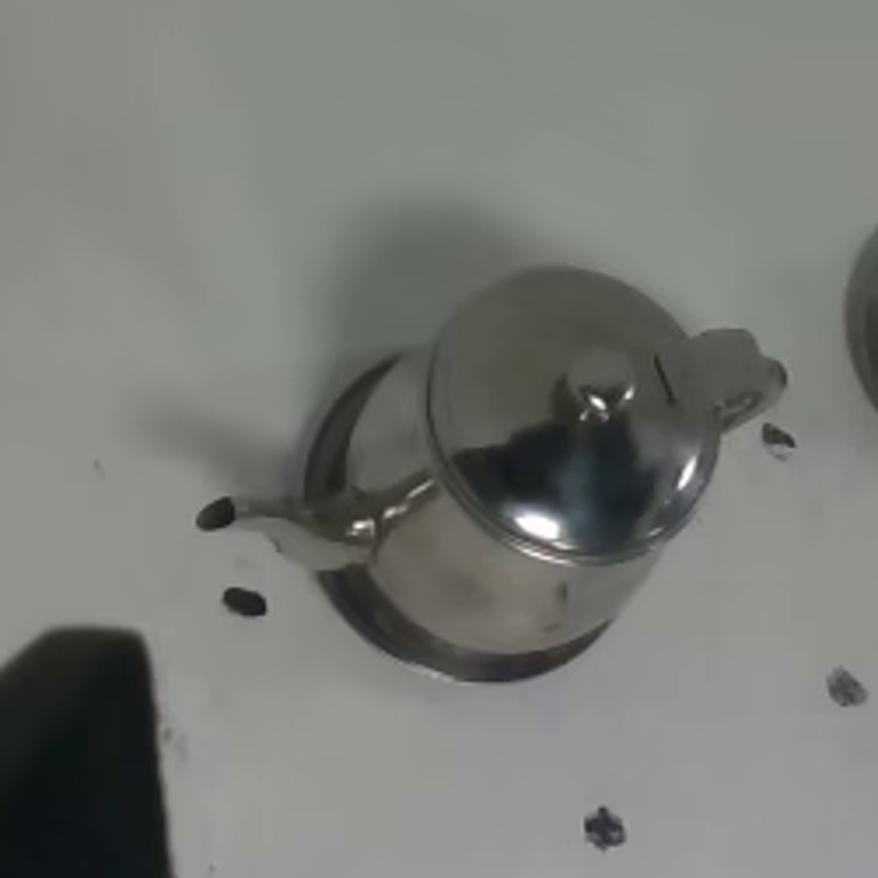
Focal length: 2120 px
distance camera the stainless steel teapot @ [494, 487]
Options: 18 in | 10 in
18 in
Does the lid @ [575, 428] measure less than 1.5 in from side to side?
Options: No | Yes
No
